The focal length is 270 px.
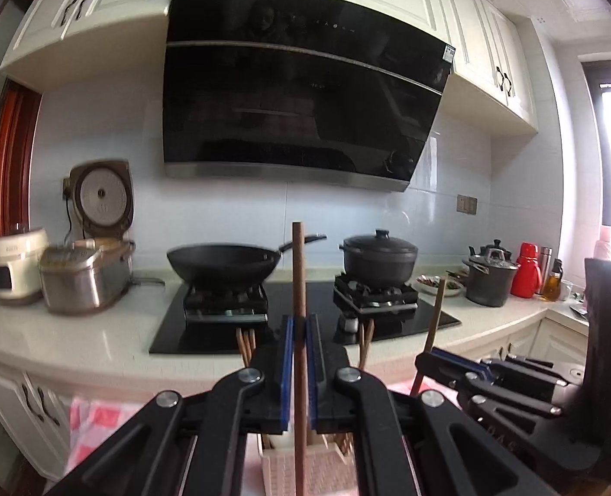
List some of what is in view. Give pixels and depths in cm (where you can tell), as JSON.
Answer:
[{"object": "white woven holder", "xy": [323, 471], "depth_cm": 24.0}, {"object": "range hood", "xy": [301, 95], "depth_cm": 70.3}, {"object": "brown wooden chopstick", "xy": [299, 268]}]

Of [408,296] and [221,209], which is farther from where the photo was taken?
[221,209]

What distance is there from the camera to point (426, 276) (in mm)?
1059

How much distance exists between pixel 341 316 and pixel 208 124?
65.8cm

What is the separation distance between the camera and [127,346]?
1.452ft

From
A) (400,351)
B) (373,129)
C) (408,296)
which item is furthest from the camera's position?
(373,129)

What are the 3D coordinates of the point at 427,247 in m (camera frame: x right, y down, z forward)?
(0.599, -0.005, 1.220)

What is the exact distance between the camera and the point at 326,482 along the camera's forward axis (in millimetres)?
250

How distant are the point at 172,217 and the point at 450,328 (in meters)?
0.972

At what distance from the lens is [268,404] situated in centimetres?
7.0

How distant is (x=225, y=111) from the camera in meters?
0.689

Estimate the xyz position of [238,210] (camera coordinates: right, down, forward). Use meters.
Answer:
(-0.243, -0.136, 0.946)

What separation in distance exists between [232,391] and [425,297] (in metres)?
0.934

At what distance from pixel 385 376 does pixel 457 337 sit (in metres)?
0.231

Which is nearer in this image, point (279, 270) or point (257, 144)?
point (257, 144)

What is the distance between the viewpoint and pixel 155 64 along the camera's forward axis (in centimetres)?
71.7

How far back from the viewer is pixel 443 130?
3.716 feet

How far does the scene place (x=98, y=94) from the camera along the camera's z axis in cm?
68.1
